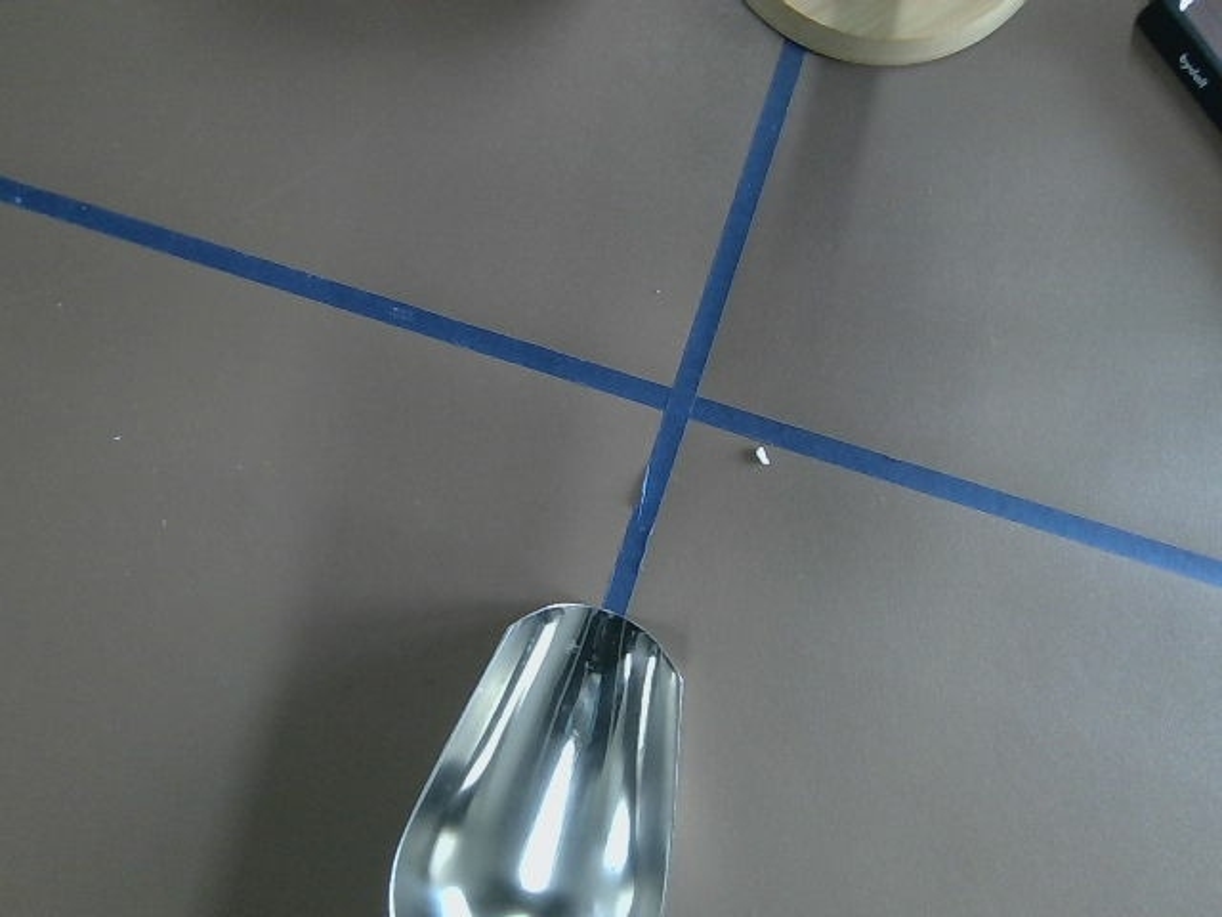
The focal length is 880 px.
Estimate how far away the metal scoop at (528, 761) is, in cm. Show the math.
True size ≈ 8.9 cm
Opposite edges: (439, 757), (676, 770)
Apparent size = √((676 − 439)² + (770 − 757)²) = 237 px
Distance from the camera = focal length × true size / apparent size = 880 × 8.9 / 237 = 33.0 cm
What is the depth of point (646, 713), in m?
0.339
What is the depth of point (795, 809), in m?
0.349
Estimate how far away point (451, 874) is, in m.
0.316
